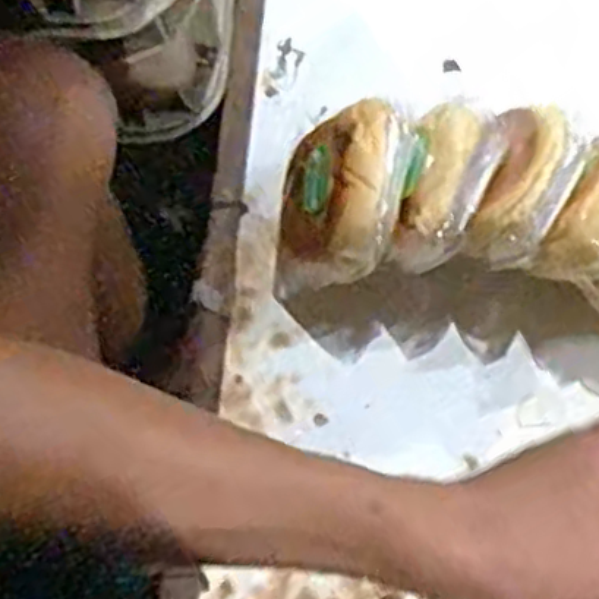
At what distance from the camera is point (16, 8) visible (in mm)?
406

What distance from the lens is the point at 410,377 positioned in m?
0.526

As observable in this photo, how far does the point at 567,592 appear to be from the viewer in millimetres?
324

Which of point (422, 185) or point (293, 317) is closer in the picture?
point (422, 185)

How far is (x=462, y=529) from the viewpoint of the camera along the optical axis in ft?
1.051

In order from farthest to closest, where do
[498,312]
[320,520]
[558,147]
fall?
[498,312] → [558,147] → [320,520]

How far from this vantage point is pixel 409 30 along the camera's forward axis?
0.562 metres

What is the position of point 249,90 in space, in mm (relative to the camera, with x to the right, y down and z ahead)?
(-31, -132, 560)

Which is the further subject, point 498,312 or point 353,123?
point 498,312

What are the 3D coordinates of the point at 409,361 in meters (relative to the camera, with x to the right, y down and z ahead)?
(0.064, 0.034, 0.527)

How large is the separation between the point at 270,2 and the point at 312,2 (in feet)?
0.094

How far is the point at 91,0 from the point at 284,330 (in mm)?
213

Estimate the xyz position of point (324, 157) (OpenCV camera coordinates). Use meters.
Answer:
(0.014, -0.077, 0.482)

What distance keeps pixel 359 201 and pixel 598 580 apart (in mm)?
208

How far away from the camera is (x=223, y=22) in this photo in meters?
0.585

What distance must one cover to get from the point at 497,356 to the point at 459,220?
10.5 cm

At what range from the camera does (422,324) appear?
52.7cm

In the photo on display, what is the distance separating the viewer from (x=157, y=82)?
0.509 meters

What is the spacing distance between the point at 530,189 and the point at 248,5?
0.826ft

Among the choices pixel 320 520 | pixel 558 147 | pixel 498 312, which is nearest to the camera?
pixel 320 520

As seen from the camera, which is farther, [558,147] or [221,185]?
[221,185]

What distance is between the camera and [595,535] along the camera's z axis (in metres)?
0.323

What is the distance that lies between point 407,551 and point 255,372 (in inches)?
8.69
